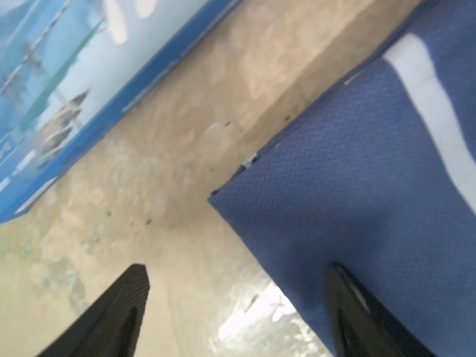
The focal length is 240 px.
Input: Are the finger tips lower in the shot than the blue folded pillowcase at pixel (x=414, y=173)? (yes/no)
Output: yes
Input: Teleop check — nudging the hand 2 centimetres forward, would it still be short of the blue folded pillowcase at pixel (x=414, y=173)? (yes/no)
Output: no
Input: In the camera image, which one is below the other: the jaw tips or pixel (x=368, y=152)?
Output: the jaw tips
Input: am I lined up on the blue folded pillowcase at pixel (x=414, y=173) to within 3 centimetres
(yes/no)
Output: no
